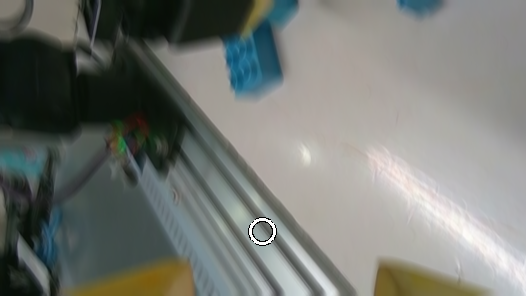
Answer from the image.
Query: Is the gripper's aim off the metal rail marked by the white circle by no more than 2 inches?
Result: no
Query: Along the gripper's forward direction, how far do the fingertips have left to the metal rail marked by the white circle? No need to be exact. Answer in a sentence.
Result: The gripper's remaining advance to be level with the metal rail marked by the white circle is 6 inches.
